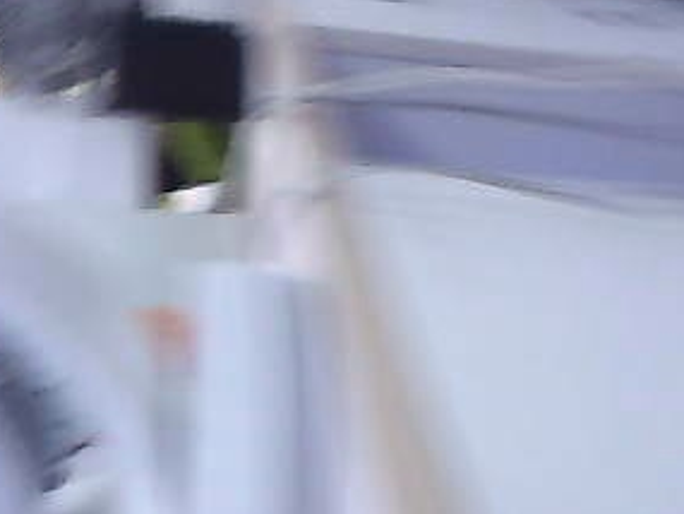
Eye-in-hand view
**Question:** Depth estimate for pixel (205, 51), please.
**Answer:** Depth: 93.0 cm.

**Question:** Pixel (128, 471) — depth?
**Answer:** Looks like 43.9 cm.

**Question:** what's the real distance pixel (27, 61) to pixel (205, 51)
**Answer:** Somewhere around 22.5 cm.

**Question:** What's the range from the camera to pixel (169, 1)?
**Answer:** That's 100.8 cm.

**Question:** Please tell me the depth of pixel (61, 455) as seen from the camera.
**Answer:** The camera is 45.0 cm from pixel (61, 455).

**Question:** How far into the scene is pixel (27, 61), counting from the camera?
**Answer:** Estimated at 106.3 cm.

